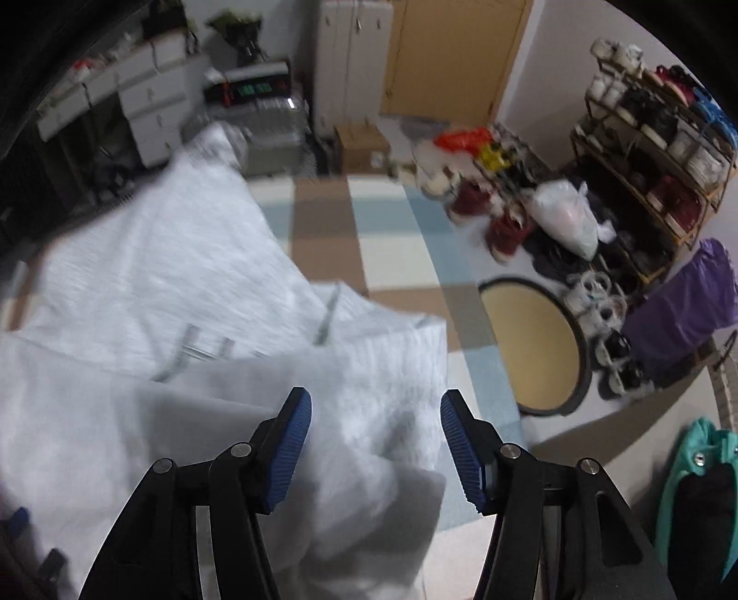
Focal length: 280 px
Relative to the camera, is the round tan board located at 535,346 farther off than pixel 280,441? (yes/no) yes
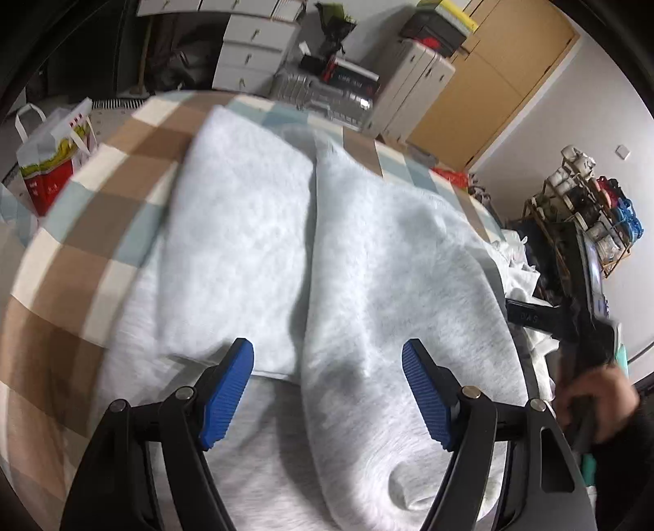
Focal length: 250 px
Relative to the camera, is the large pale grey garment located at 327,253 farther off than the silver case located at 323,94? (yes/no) no
